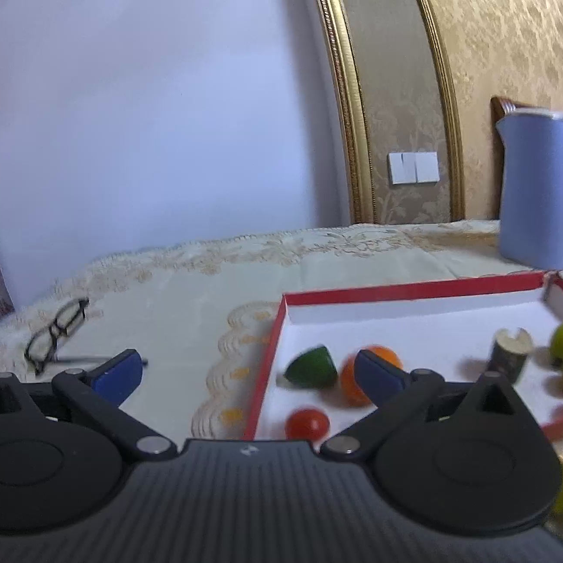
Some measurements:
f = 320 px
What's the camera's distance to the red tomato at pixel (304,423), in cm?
17.4 cm

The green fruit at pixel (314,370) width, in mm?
36 mm

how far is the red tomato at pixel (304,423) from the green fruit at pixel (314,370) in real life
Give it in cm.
5.7 cm

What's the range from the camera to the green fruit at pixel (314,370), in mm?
226 mm

